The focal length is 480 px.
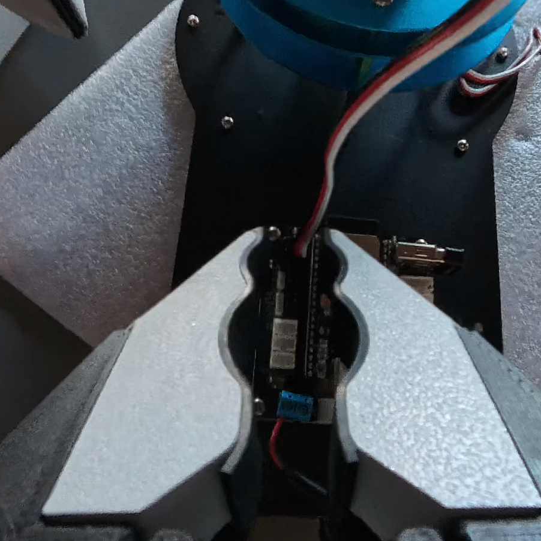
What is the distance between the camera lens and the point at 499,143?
0.22 meters

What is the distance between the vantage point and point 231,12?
0.571ft

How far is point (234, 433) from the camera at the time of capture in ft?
0.24

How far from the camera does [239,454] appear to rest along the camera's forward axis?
0.07 metres

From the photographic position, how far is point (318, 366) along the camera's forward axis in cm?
15.1

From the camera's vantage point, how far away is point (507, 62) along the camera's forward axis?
0.730ft

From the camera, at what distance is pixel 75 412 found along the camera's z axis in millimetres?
80

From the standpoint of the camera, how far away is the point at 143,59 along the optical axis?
23.0 centimetres

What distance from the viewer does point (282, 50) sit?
167mm
